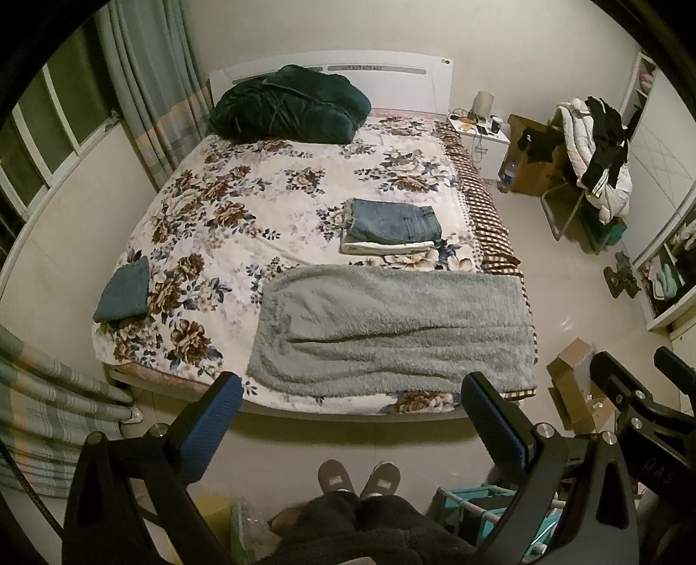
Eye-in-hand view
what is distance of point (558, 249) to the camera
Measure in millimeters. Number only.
1554

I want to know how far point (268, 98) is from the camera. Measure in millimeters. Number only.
1156

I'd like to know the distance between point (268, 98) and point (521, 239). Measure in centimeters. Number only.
189.0

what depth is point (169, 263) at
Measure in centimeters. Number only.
90.9

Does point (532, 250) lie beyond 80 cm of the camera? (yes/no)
Yes

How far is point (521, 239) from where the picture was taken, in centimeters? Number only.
159.5

